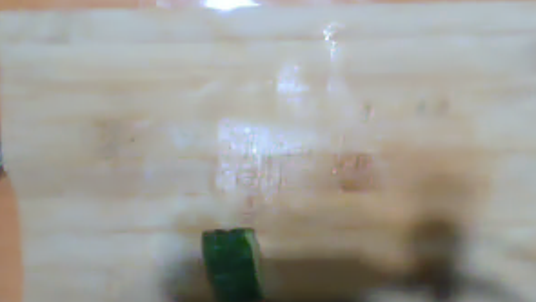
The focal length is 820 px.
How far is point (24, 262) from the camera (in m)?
0.427
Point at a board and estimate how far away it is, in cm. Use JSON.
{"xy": [426, 139], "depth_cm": 40.8}
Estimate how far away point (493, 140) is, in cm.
40.8
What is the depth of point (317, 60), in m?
0.407
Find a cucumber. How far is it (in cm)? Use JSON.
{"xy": [228, 244], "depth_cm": 39.4}
